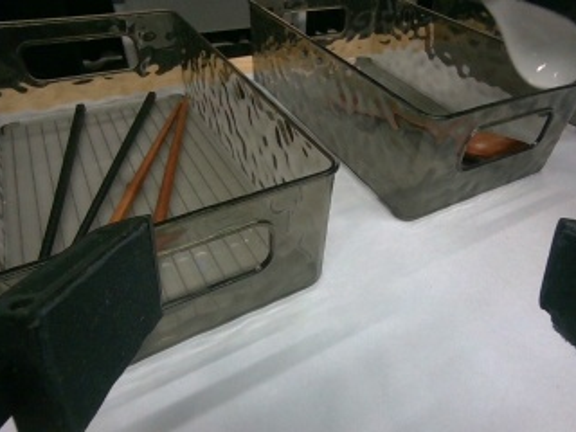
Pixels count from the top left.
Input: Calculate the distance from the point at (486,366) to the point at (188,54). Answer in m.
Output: 0.310 meters or so.
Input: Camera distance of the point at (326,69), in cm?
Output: About 28.2 centimeters from the camera.
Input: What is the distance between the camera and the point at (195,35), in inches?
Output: The camera is 11.7 inches from the point at (195,35).
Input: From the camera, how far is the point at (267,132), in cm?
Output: Looks like 22.8 centimeters.
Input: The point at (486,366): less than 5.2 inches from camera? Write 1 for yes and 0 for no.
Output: 0
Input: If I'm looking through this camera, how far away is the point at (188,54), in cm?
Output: 32.9 centimeters.
